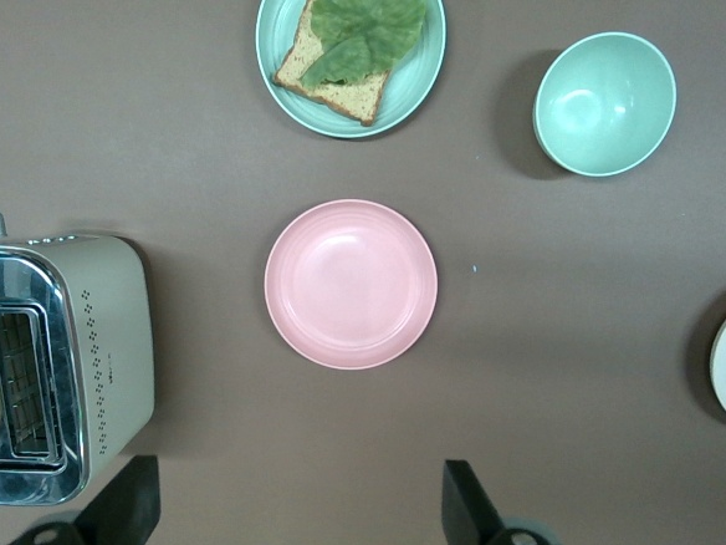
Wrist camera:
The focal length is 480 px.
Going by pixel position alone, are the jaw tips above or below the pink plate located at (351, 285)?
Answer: Below
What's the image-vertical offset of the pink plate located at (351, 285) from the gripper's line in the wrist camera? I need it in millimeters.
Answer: Up 48 mm
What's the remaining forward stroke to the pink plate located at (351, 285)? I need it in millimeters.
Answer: Roughly 419 mm
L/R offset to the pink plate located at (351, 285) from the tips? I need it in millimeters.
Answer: Right 32 mm
